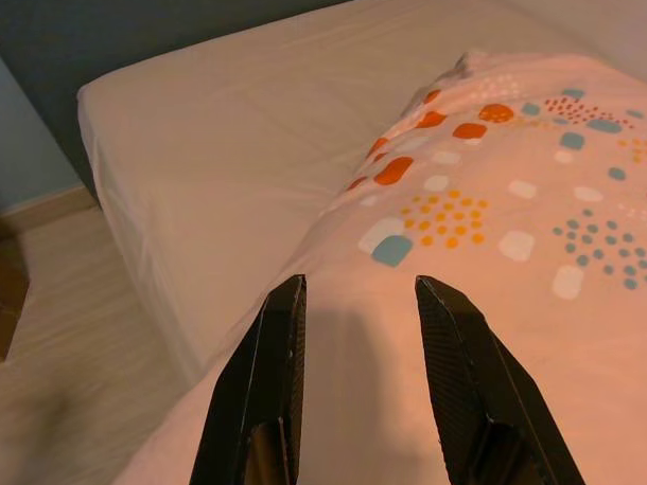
depth to the point at (37, 280) - 916 mm.
viewer distance to the point at (403, 239) - 270 mm.
farther object (the point at (219, 42) | the point at (316, 280)) - The point at (219, 42).
deeper object, the point at (629, 347) vs the point at (146, 86) - The point at (146, 86).
the point at (534, 143) depth - 322 mm.
